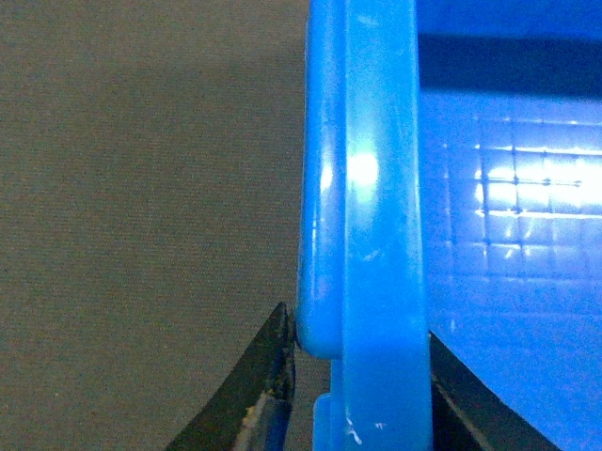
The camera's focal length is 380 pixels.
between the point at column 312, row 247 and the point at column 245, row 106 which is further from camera the point at column 245, row 106
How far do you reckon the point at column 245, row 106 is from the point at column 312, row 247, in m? 0.215 metres
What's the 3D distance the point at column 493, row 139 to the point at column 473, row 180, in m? 0.033 metres
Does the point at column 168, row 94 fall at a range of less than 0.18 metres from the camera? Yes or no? no
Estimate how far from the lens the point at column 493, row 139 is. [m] 0.253 metres
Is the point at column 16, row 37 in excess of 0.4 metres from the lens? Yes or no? no
